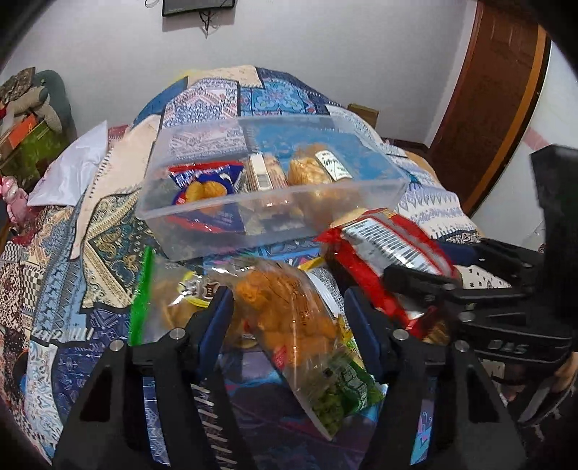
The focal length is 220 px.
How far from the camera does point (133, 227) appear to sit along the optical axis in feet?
0.710

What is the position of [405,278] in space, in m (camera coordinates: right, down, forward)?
(0.070, 0.027, 0.119)

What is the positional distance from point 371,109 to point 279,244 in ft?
4.503

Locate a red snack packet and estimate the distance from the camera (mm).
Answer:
(390, 246), 142 mm

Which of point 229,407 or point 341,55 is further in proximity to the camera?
point 341,55

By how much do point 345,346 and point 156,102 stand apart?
67.8 cm

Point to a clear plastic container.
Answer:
(271, 197)

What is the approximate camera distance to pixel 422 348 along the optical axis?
6.2 centimetres

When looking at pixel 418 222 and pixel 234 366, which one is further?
pixel 418 222

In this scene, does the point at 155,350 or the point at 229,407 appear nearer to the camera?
the point at 155,350

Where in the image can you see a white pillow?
[72,170]

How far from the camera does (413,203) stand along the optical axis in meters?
0.289

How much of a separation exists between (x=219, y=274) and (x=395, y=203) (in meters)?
0.199

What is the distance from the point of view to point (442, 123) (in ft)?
5.074

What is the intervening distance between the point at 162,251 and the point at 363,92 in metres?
1.696

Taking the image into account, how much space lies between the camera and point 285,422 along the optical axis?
0.366 feet

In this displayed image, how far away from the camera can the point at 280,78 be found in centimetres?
52.5

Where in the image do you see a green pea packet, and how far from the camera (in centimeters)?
(340, 391), 11.3 centimeters

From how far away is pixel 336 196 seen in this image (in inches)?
7.47

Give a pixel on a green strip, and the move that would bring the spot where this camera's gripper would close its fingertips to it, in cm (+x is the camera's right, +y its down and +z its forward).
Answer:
(142, 299), offset (-9.7, 0.8, -1.2)

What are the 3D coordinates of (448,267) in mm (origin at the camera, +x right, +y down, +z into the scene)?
(117, 25, 131)

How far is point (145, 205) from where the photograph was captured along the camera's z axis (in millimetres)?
147
